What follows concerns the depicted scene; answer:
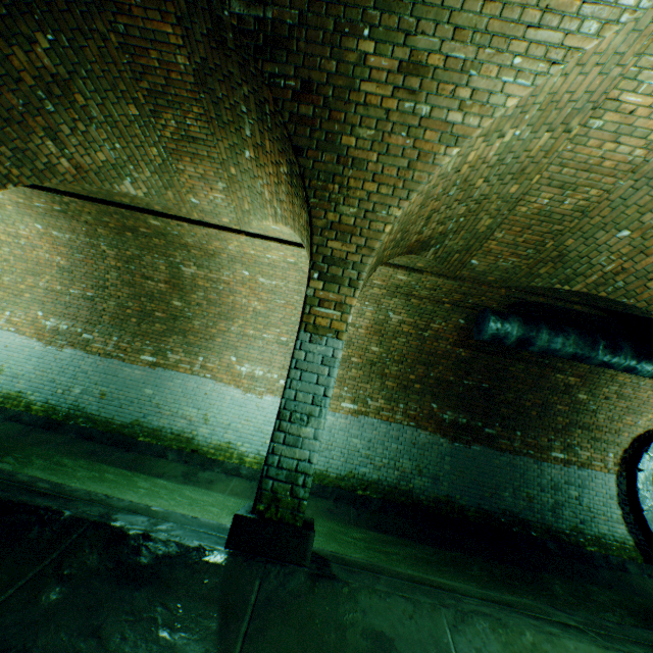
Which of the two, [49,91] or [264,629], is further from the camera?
[49,91]

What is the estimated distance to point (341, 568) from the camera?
2553mm

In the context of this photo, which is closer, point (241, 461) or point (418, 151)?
point (418, 151)

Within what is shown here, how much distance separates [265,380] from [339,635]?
6.20 meters

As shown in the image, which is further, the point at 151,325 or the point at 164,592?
the point at 151,325

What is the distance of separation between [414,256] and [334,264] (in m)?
2.62

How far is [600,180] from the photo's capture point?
3.79m

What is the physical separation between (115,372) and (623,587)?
11520mm

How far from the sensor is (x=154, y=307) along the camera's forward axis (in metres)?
8.14

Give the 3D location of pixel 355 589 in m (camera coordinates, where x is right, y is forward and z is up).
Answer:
(0.20, 2.23, -1.79)

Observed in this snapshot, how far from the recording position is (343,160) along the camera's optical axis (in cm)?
330

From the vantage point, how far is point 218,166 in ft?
16.1

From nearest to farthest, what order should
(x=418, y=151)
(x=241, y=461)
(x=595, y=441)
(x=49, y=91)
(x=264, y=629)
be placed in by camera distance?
(x=264, y=629), (x=418, y=151), (x=49, y=91), (x=241, y=461), (x=595, y=441)

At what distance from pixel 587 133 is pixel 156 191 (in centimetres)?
599

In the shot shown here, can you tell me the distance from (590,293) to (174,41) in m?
6.42

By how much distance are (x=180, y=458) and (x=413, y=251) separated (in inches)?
253

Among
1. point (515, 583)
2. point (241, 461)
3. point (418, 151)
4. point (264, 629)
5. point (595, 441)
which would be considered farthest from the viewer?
point (595, 441)

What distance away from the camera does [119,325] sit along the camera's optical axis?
26.7 feet

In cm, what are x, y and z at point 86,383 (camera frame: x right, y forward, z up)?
(-566, 769, -133)

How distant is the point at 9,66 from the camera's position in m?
3.55

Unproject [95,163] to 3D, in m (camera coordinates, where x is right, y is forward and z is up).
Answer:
(-3.40, 4.81, 2.40)

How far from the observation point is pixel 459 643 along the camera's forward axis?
203 cm

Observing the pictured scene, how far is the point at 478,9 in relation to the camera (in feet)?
8.59
